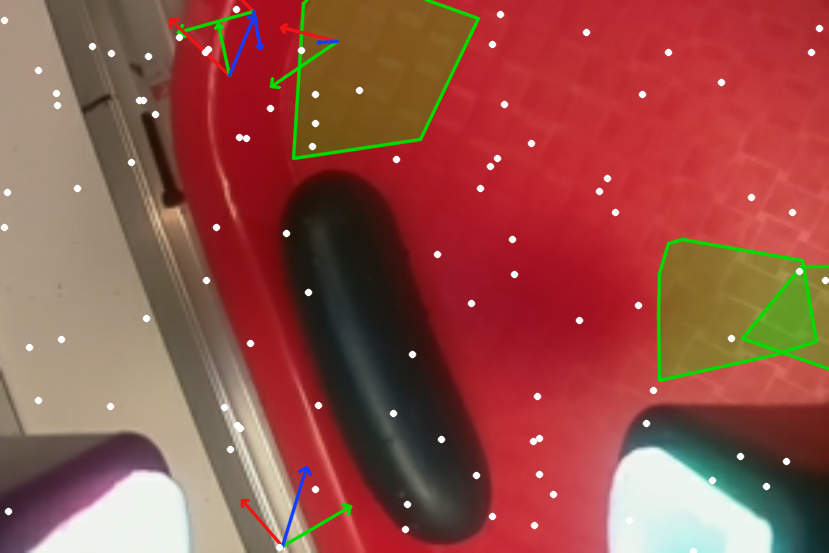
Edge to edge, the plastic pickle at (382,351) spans 0.9 inches.
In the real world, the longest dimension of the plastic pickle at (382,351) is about 2.8 inches.
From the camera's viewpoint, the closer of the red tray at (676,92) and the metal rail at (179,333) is the red tray.
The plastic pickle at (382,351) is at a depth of 3.9 inches.
